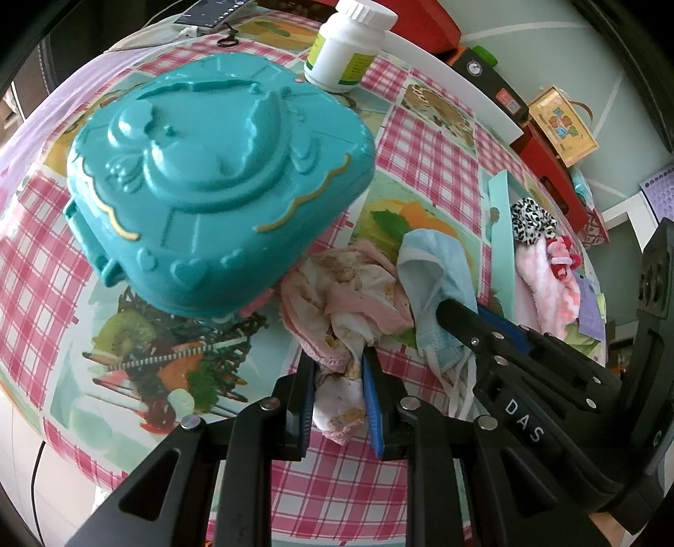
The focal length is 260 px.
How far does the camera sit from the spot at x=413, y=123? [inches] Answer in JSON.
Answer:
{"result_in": 8.9}
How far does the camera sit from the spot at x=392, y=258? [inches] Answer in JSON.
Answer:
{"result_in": 6.4}
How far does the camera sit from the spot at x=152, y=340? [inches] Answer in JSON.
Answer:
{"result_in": 4.0}
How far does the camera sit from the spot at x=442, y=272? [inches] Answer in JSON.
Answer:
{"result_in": 5.1}
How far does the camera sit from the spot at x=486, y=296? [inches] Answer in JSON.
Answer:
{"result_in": 7.4}
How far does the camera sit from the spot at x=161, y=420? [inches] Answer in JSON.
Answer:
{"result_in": 3.5}
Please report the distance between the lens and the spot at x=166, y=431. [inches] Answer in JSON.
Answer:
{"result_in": 3.5}
